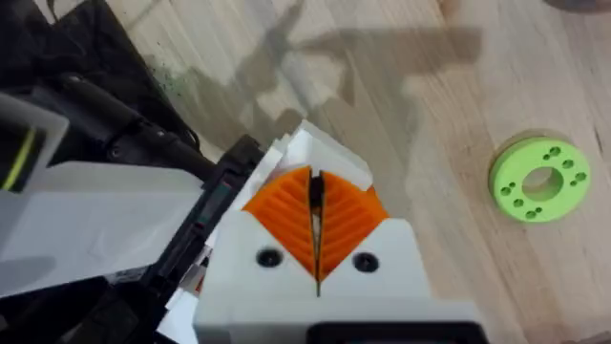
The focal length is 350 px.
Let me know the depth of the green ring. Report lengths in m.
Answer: 0.340
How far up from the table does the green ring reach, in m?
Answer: 0.021
